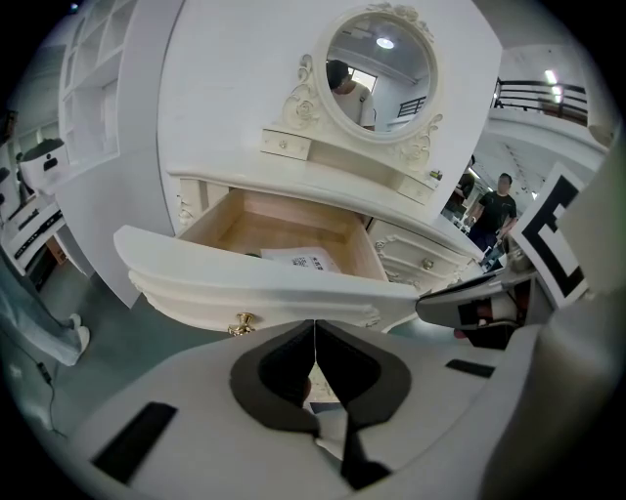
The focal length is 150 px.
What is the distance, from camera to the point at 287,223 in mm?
384

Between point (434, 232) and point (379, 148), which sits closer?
point (434, 232)

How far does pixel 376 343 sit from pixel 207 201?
414mm

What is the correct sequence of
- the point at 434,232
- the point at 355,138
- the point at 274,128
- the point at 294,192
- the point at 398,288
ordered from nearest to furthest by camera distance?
the point at 398,288 < the point at 294,192 < the point at 434,232 < the point at 274,128 < the point at 355,138

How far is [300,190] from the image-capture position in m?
0.254

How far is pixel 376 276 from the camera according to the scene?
8.86 inches

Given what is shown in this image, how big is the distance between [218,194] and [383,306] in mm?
383

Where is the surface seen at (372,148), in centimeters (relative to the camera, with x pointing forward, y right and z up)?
(51.6, 23.9, 42.1)

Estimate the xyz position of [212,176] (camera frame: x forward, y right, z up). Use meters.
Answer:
(0.225, -0.189, 0.138)

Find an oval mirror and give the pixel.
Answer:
(377, 59)

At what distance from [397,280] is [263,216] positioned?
44.4 cm

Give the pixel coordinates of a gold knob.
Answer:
(243, 323)

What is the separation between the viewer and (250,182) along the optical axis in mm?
235

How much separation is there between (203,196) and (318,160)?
1.490ft

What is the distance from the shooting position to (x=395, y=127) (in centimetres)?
46.2

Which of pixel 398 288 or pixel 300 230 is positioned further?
pixel 300 230

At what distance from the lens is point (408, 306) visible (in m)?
0.154

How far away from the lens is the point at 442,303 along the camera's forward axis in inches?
4.24

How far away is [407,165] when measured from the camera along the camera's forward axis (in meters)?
0.540
